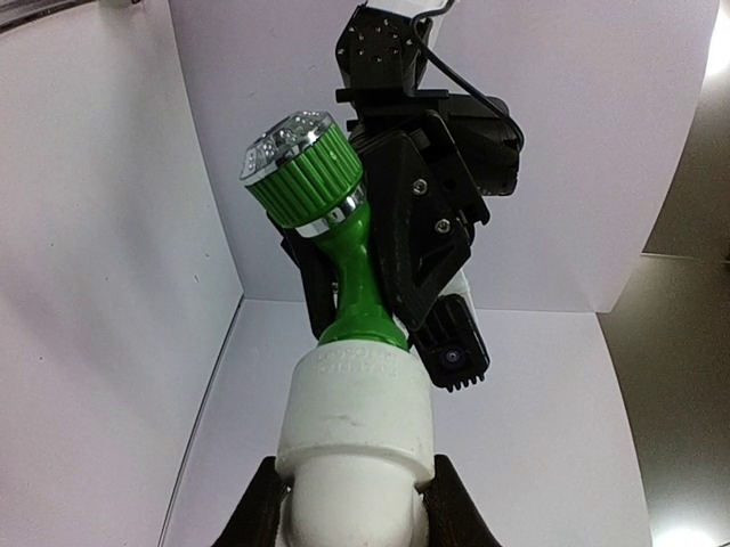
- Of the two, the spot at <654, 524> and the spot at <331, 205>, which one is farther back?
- the spot at <654, 524>
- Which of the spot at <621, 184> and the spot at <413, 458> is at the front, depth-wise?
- the spot at <413, 458>
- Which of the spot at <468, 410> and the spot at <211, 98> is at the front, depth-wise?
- the spot at <211, 98>
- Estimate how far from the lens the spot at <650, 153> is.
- 23.5 in
